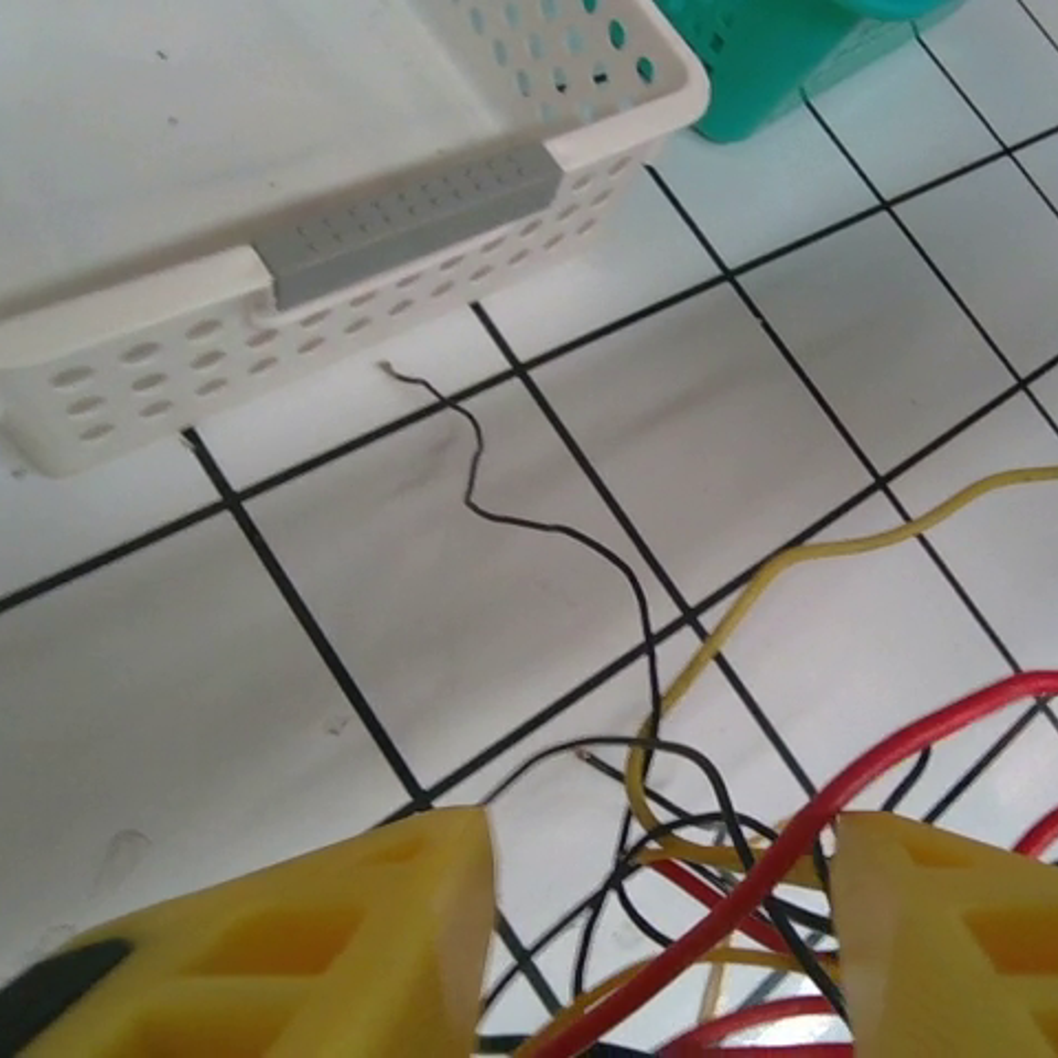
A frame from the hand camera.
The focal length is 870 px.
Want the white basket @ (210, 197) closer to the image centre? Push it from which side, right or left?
left

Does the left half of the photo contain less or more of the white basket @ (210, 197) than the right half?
more

